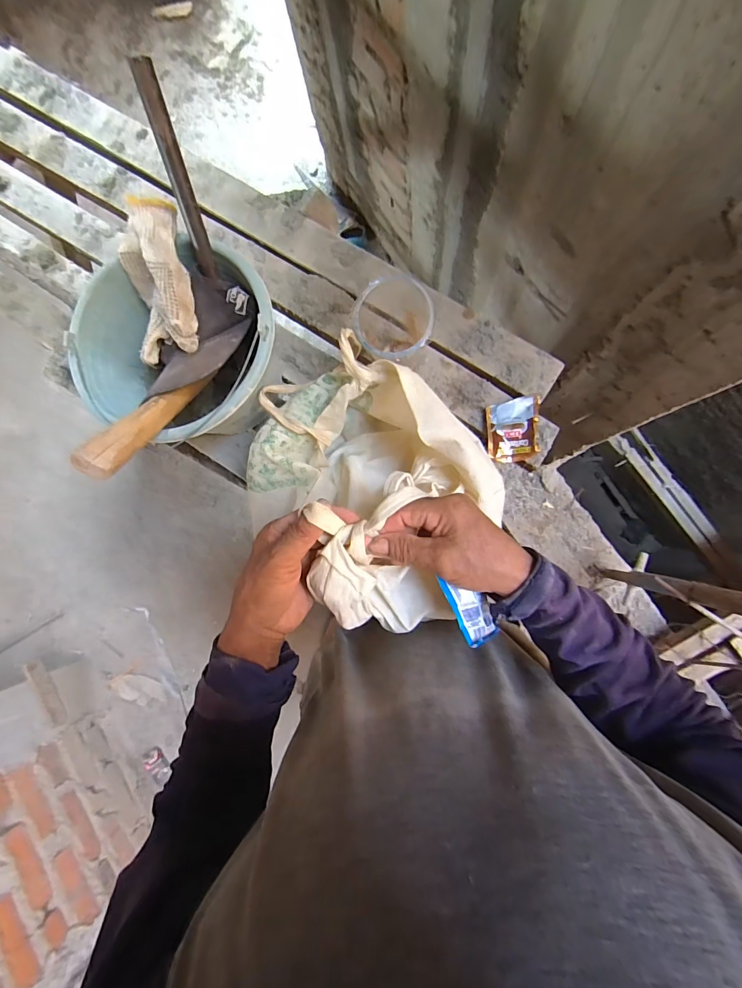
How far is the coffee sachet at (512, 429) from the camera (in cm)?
54.6
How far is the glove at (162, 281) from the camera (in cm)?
46.2
